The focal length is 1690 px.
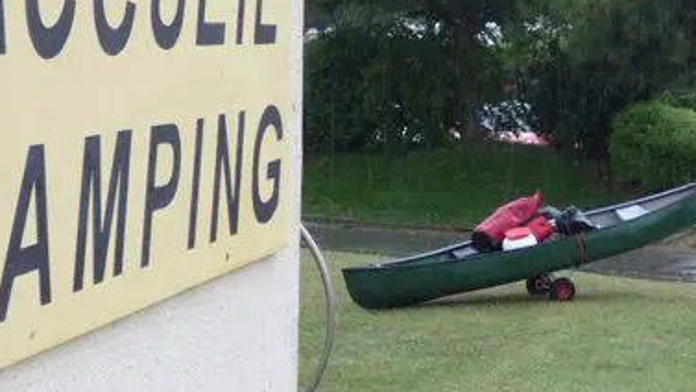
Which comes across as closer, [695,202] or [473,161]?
[695,202]

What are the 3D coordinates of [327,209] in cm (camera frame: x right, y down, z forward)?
(-33, 23, 2771)

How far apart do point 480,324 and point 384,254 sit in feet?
27.1

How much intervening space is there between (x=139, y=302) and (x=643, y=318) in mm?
10611

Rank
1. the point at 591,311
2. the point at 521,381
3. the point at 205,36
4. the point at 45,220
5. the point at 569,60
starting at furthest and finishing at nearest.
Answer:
the point at 569,60
the point at 591,311
the point at 521,381
the point at 205,36
the point at 45,220

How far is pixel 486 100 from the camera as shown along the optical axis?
29.0 m

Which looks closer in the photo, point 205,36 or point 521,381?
point 205,36

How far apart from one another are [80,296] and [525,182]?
2474 cm

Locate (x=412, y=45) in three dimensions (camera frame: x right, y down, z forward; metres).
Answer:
(1.08, -2.51, 28.23)

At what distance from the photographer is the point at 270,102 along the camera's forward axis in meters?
4.46

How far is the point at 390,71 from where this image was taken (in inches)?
1123

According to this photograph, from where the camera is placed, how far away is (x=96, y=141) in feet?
11.3

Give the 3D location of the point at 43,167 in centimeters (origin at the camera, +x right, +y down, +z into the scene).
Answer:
(-58, -5, 324)

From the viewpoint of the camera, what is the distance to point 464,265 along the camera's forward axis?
1511 cm

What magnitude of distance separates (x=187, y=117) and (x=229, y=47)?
0.33 m

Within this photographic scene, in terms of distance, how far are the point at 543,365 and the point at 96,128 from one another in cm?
780

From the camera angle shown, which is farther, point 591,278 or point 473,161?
point 473,161

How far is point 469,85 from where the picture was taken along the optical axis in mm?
28612

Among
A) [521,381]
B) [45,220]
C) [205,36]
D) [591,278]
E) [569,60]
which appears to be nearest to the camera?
[45,220]

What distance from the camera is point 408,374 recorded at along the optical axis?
10.8 metres

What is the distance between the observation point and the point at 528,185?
27710mm

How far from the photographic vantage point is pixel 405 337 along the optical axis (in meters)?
13.1

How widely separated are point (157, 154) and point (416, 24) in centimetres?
2452
